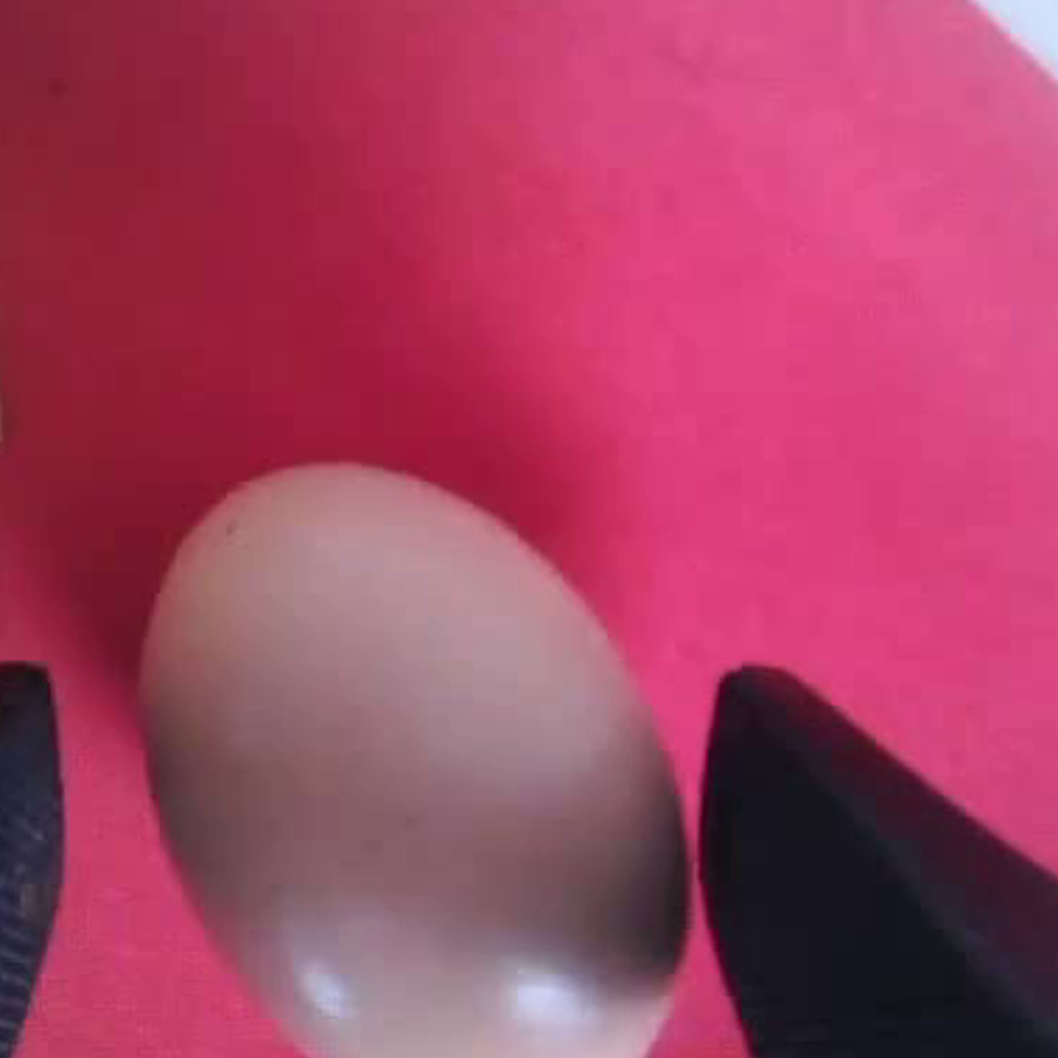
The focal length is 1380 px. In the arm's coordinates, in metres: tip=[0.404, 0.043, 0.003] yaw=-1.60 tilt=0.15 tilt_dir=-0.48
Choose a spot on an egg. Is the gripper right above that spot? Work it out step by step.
Egg: pixel (412, 776)
Going straight down, the gripper lands at: (395, 770)
Gap right in the picture ≈ 0.000 m
Gap up in the picture ≈ 0.009 m
Picture right, in the arm's axes = (cos(yaw), sin(yaw)) = (cos(-1.60), sin(-1.60)) = (-0.029, -1.000)
Picture up, in the arm's axes = (-sin(yaw), cos(yaw)) = (1.000, -0.029)
Move = gap right × picture right + gap up × picture up = 0.000 × (-0.029, -1.000) + 0.009 × (1.000, -0.029) = (0.009, 0.000) m
Target = tip + move = (0.404, 0.043) + (0.009, 0.000) = (0.413, 0.043) m
Length of the move = √(0.009² + 0.000²) = 0.009 m
Lined up (within 0.02 m)? 0.009 < 0.02, so yes
